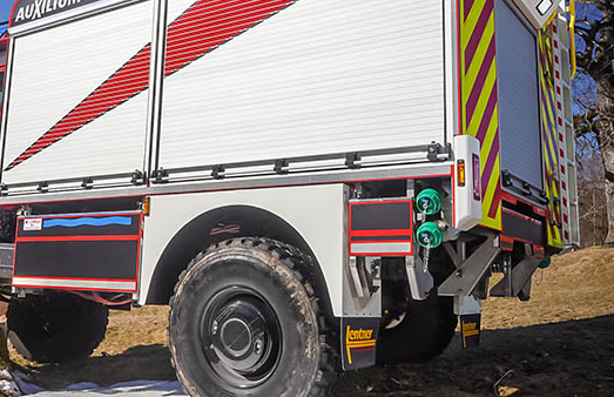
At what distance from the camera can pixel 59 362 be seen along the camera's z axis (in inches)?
343

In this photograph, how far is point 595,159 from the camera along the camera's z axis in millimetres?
19009

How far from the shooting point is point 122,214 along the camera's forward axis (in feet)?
19.5

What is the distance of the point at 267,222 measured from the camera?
17.7 feet

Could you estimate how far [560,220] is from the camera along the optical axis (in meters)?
6.84

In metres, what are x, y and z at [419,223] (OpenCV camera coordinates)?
(0.74, 0.16, 4.73)

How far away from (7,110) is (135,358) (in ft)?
12.0

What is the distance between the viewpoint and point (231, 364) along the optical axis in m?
5.20

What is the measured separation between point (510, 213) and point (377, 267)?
1.24 m

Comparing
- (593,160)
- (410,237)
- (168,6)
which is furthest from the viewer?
(593,160)

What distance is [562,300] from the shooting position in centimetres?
1071

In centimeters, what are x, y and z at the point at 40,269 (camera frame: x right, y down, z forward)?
(-273, 73, 645)

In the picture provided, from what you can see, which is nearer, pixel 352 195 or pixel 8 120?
pixel 352 195

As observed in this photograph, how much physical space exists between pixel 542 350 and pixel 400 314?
7.49ft

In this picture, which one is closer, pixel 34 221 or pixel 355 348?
pixel 355 348

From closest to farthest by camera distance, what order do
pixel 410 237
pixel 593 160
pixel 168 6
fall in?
pixel 410 237, pixel 168 6, pixel 593 160

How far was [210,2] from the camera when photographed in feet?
19.0

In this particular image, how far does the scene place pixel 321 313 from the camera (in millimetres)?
4832

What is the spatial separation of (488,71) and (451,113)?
70 cm

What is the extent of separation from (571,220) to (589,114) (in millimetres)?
9711

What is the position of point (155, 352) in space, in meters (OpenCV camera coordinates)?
(-2.08, 2.09, 8.89)

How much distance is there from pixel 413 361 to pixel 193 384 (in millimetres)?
2659

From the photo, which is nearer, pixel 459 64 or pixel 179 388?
pixel 459 64
